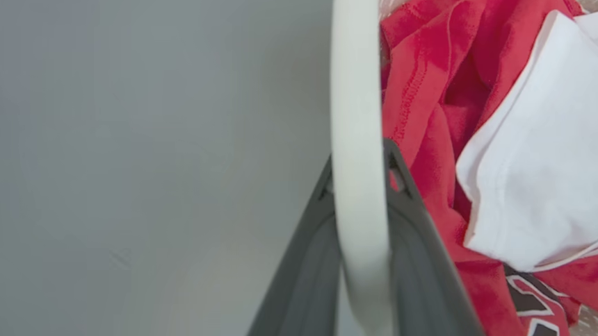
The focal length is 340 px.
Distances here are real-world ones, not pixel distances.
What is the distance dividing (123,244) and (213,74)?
0.102 m

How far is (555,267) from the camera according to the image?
0.145 m

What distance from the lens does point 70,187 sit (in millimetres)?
196

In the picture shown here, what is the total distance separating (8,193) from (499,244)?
24.1cm

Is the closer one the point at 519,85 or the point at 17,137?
the point at 519,85

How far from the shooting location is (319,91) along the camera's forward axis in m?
0.196

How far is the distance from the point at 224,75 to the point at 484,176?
0.148 meters

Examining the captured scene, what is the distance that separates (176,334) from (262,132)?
114 mm

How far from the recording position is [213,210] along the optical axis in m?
0.194

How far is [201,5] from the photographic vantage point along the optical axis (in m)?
0.200

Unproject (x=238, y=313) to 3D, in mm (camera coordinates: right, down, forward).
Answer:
(-31, 76, 191)

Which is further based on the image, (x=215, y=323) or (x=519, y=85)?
(x=215, y=323)

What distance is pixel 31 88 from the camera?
0.200 meters

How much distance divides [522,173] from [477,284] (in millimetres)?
49

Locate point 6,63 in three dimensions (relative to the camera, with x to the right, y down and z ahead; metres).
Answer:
(-0.163, -0.059, 0.201)

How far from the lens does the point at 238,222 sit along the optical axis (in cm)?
19.3

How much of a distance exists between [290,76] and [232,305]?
12.9 centimetres

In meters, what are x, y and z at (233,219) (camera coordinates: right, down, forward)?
(-0.034, 0.027, 0.193)

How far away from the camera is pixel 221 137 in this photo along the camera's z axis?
0.642ft

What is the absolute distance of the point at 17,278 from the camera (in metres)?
0.194

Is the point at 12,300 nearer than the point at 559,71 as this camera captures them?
No
